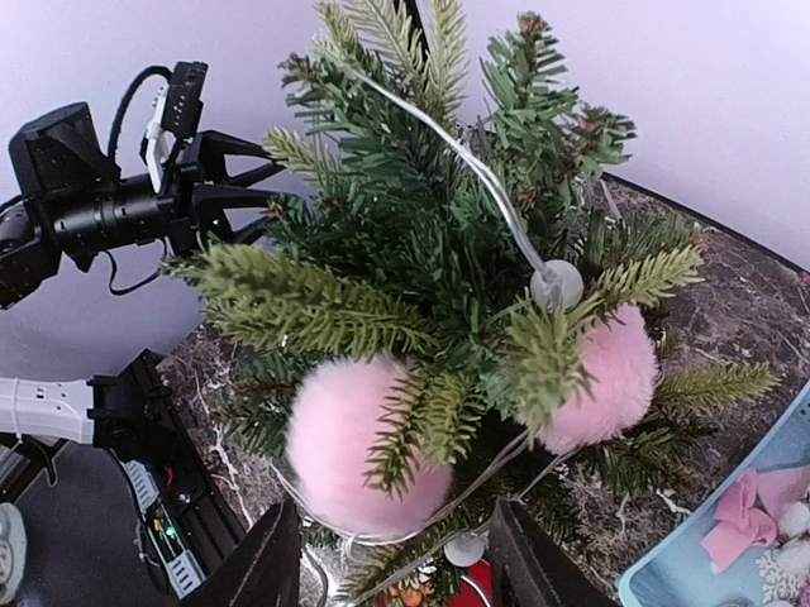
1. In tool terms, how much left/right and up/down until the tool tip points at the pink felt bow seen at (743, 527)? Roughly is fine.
right by 323 mm and down by 216 mm
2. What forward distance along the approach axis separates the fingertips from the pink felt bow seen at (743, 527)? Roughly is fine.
95 mm
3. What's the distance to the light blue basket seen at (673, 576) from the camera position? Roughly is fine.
285 mm
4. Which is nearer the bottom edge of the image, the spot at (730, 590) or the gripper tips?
the spot at (730, 590)
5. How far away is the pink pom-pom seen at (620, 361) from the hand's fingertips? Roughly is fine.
87 mm
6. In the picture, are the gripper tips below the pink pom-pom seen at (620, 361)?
yes
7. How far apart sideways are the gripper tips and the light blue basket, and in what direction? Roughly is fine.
right by 256 mm
